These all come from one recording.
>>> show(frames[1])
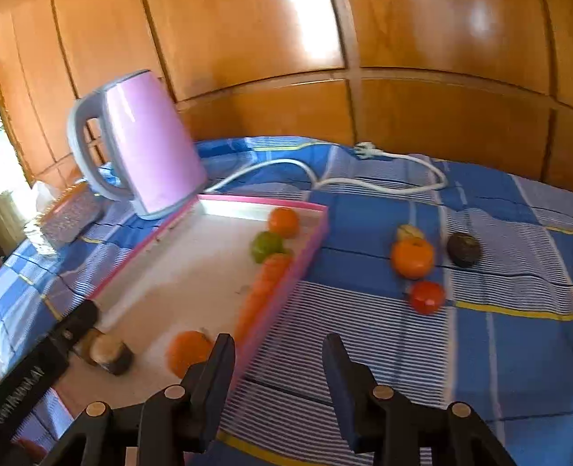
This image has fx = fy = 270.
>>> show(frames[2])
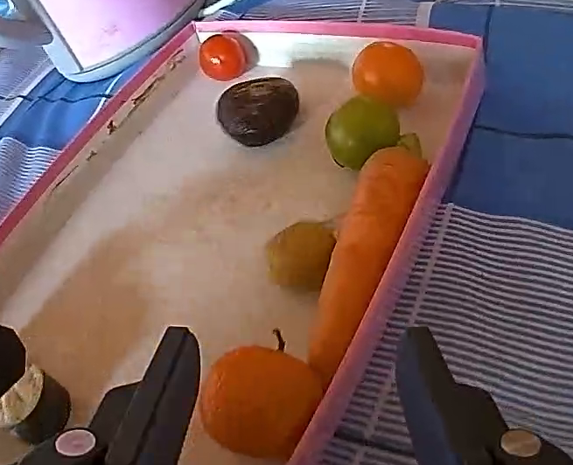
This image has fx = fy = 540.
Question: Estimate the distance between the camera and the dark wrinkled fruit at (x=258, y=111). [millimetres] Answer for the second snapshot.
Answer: 259 millimeters

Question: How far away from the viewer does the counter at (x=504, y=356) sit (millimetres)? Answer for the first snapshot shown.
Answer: 144 millimeters

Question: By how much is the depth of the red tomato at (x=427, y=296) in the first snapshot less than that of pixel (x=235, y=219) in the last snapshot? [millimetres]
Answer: 56 millimeters

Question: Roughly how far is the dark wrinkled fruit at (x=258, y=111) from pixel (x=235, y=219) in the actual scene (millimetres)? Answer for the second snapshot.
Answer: 56 millimeters

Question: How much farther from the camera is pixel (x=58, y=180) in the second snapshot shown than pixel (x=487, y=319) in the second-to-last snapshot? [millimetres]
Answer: 94 millimeters

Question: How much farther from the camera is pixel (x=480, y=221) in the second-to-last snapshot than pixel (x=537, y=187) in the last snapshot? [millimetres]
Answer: 60 millimeters

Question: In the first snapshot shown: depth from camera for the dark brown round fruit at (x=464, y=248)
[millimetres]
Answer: 224 millimeters

